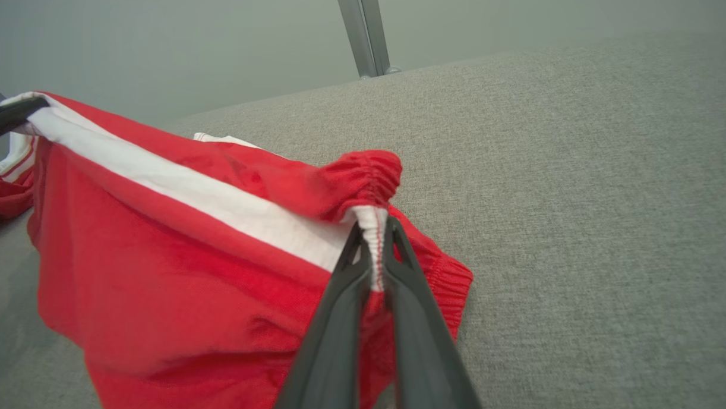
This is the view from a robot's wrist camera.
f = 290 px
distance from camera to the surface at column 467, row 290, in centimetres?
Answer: 13.9 centimetres
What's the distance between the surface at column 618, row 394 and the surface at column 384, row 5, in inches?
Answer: 23.3 inches
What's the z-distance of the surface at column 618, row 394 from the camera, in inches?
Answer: 4.2 inches
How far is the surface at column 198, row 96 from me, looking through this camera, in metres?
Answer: 0.660 metres
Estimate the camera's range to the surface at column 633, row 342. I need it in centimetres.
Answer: 11.5 centimetres
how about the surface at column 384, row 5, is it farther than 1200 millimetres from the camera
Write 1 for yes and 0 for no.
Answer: 0
